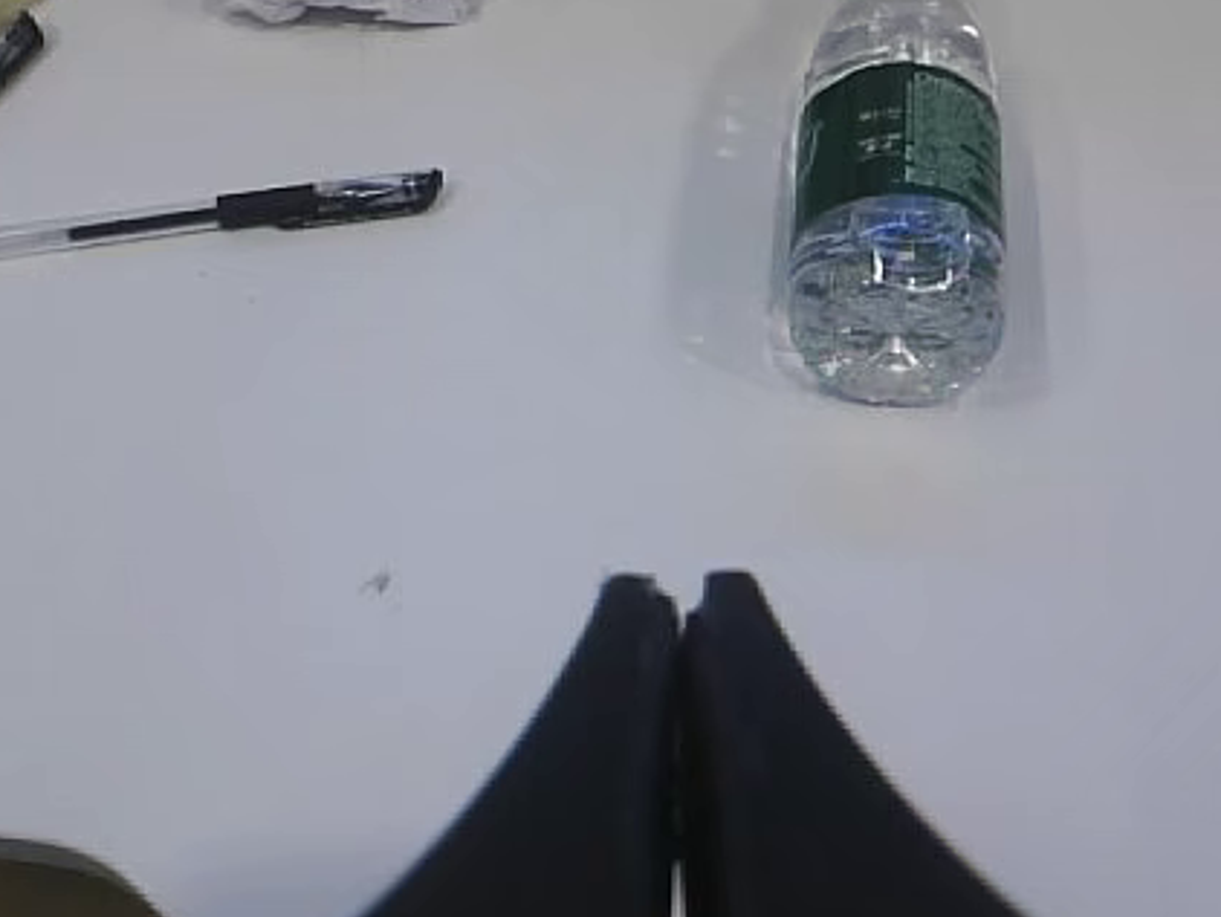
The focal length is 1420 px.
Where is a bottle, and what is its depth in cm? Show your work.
Position in the image: (895, 215)
Edges: (794, 172), (999, 172)
Apparent size = 999 - 794 = 205 px
Physical size ≈ 5.7 cm
Distance = focal length × physical size / apparent size = 1420 × 5.7 / 205 = 39.5 cm
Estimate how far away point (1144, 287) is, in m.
0.439
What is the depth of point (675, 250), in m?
0.443
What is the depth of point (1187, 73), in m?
0.502
